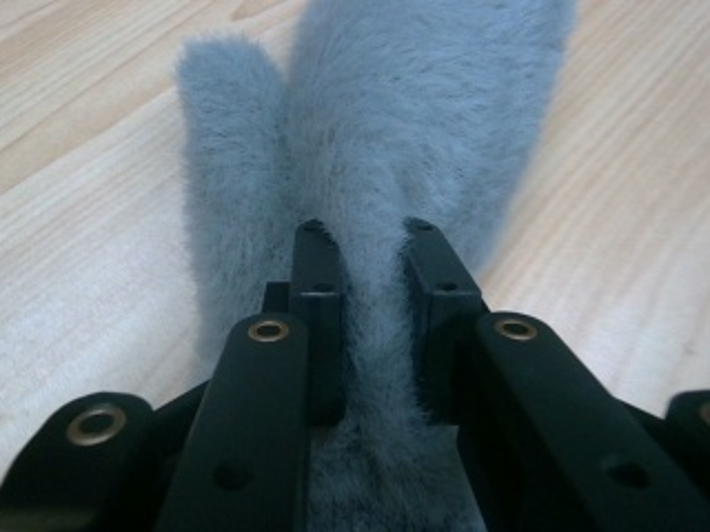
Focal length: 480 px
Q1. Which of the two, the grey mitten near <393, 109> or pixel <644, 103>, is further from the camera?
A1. Farther: pixel <644, 103>

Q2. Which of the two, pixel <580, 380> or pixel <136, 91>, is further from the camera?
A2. Farther: pixel <136, 91>

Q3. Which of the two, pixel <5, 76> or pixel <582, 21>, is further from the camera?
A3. Farther: pixel <582, 21>

